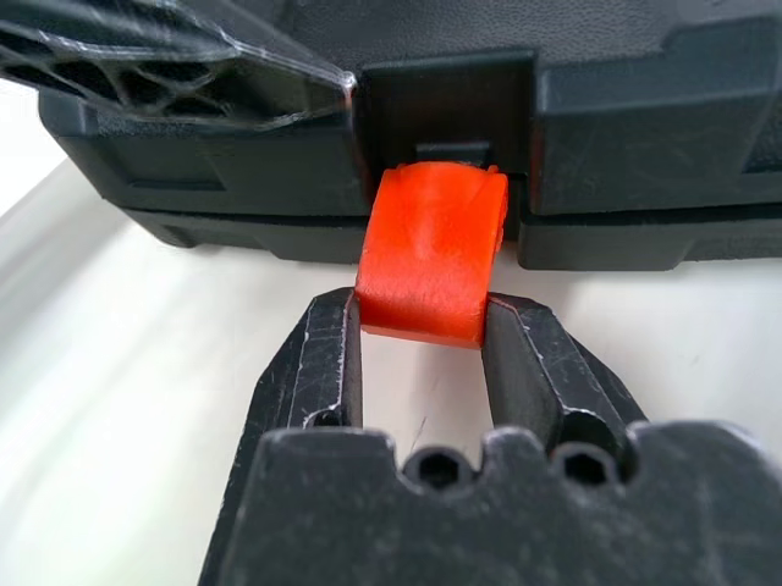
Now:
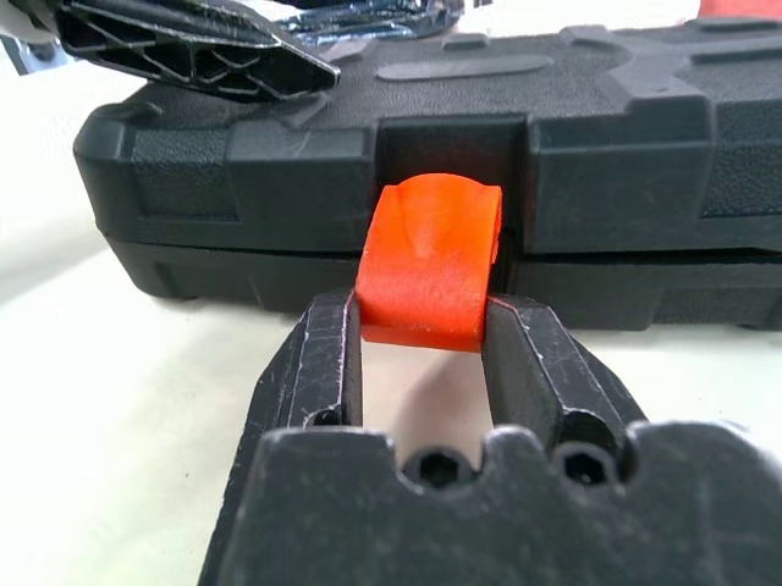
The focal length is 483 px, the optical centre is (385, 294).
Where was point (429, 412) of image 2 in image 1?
[441, 370]
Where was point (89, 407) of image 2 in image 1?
[133, 370]
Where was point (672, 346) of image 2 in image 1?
[702, 283]
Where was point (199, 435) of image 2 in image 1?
[233, 396]
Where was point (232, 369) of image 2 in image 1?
[254, 323]
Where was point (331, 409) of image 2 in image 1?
on the gripper
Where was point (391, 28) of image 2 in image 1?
out of view
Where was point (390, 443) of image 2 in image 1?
on the gripper
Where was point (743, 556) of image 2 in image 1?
on the gripper
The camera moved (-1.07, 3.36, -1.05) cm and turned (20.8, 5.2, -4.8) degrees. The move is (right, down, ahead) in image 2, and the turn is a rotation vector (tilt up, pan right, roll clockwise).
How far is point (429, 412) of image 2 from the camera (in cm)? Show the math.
Match in image 1: (441, 370)
Lens distortion: small
Corrected for the turn = (441, 370) rotated by (-20.8, -5.2, 4.8) degrees = (386, 572)
Disparity in y = 572 - 412 = 160 px
Pixels from centre = 572 - 294 = 278 px
Depth = (focal length * move down - pixels from centre * move ahead) / disparity = (483 * 3.36 - 278 * (-1.05)) / 160 = (1622.88 - (-291.9)) / 160 = 1914.78 / 160 = 12.0 cm
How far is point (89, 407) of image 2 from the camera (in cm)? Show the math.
Match in image 1: (133, 370)
Lens distortion: small
Corrected for the turn = (133, 370) rotated by (-20.8, -5.2, 4.8) degrees = (20, 552)
Disparity in y = 552 - 407 = 145 px
Pixels from centre = 552 - 294 = 258 px
Depth = (focal length * move down - pixels from centre * move ahead) / disparity = (483 * 3.36 - 258 * (-1.05)) / 145 = (1622.88 - (-270.9)) / 145 = 1893.78 / 145 = 13.1 cm
